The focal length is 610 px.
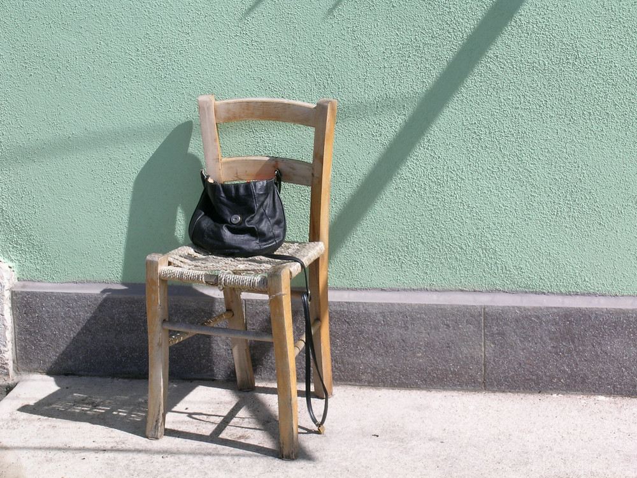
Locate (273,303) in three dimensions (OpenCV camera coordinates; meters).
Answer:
(-0.14, 0.20, 1.91)

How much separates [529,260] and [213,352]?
1358 millimetres

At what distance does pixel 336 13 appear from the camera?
2.33 metres

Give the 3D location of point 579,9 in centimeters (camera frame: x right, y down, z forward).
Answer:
(95, -84, 222)

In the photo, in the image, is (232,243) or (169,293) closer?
(232,243)

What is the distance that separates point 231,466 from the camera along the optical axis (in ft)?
6.59

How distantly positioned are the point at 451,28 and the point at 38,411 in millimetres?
2180

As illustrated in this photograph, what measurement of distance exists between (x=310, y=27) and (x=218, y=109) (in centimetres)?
48

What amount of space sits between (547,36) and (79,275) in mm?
2142

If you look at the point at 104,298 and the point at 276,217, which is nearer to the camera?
the point at 276,217

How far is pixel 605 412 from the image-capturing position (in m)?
2.29

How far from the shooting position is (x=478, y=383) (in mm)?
2455

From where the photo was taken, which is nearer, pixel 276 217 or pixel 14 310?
pixel 276 217

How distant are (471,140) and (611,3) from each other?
0.68m

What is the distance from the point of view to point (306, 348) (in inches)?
80.4

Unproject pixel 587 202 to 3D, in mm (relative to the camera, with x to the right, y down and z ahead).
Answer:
(1032, -141, 2334)

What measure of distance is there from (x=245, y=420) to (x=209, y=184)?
90cm

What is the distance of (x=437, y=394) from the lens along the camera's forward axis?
2.46 m

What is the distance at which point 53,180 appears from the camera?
2607mm

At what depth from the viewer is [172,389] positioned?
8.41 feet

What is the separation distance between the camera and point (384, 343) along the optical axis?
8.15 ft
